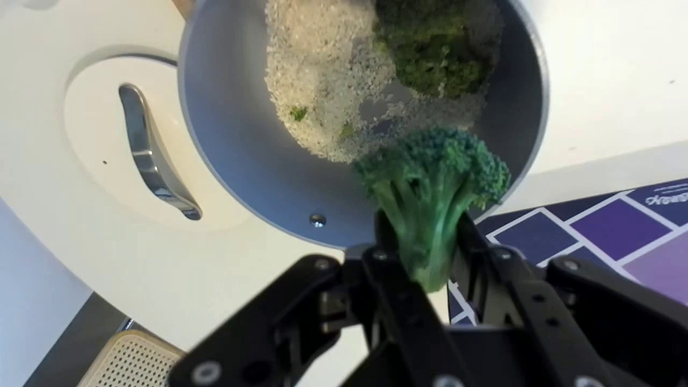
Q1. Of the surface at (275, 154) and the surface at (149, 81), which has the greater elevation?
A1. the surface at (275, 154)

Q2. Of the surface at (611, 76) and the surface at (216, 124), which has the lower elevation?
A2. the surface at (611, 76)

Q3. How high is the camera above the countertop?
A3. 12.0 inches

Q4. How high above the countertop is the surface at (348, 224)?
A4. 3.9 inches

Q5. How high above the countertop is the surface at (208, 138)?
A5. 4.3 inches

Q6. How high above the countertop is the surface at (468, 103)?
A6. 0.8 inches

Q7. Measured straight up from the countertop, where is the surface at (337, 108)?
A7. 0.6 inches

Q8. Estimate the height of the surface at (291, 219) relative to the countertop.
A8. 4.4 inches

